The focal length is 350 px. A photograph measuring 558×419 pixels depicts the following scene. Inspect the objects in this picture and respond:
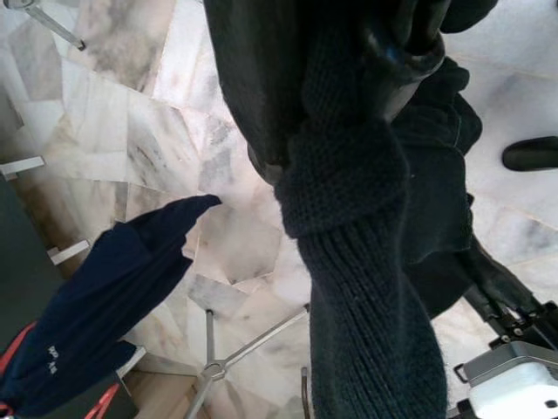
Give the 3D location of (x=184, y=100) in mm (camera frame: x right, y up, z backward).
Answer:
(-272, 331, -1004)

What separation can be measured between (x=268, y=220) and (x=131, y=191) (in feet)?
1.714

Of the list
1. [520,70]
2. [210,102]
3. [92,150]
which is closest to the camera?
[520,70]

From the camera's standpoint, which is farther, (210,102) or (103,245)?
(210,102)

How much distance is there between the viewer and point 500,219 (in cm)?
80.1

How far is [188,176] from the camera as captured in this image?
3.635 feet

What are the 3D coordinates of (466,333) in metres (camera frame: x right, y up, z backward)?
(0.536, -0.338, -0.985)

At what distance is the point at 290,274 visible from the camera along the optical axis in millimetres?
1125

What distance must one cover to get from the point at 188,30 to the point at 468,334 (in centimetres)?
114.1

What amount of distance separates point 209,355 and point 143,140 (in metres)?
0.727

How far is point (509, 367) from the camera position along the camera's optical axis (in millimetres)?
202

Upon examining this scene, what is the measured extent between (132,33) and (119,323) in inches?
31.09

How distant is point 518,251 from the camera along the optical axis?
813mm

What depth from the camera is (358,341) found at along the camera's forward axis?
6.2 cm

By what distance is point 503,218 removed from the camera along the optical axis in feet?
2.615

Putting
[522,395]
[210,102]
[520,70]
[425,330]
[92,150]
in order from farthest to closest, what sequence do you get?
[92,150]
[210,102]
[520,70]
[522,395]
[425,330]

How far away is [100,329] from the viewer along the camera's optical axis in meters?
0.723

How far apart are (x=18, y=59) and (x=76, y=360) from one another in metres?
1.068

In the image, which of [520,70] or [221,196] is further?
[221,196]

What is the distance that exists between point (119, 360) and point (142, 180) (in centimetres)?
59.9

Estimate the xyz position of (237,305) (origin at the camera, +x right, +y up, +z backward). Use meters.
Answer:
(-0.149, -0.327, -1.270)

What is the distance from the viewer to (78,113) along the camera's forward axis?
1.169 meters

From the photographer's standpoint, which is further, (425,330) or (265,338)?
(265,338)
